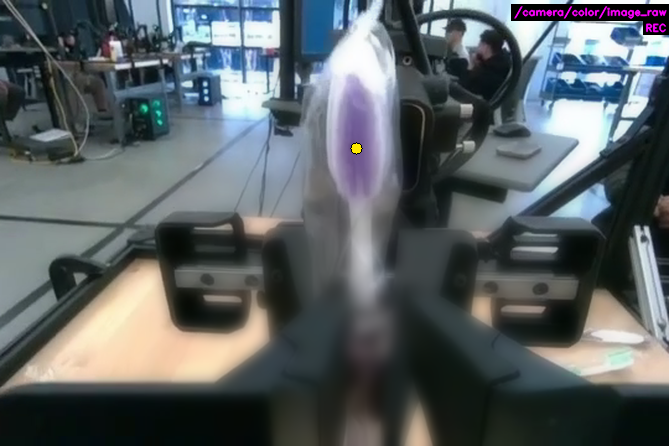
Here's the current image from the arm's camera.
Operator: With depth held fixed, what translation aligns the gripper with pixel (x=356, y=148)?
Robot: 0.005 metres left, 0.038 metres up.
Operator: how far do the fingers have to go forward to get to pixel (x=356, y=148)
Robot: 0.013 metres.
